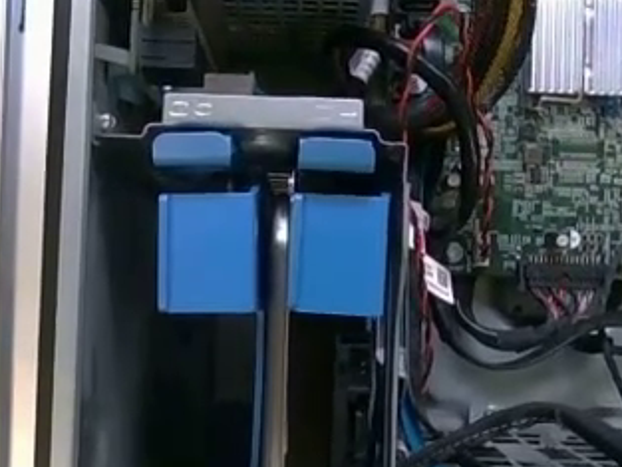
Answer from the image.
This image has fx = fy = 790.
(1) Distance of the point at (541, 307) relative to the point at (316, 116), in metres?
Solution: 0.171 metres
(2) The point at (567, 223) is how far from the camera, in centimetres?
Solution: 30.9 centimetres
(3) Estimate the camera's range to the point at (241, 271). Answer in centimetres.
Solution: 17.0 centimetres
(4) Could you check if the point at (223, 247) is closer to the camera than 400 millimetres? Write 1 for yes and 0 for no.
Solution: 1
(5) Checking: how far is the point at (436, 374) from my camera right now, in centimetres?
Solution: 31.3 centimetres
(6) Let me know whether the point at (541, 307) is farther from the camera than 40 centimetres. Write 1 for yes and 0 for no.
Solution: 0
